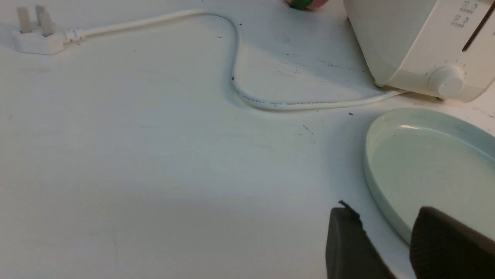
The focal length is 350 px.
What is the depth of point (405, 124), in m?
0.331
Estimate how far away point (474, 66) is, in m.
0.351
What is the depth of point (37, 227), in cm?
18.3
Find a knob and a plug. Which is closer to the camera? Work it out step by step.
Knob: pixel (446, 82), depth ≈ 35.2 cm
Plug: pixel (38, 40), depth ≈ 28.0 cm
Compare the depths: 28.0 < 35.2
Closer: plug
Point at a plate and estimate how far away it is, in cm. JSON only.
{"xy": [430, 152], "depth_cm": 31.4}
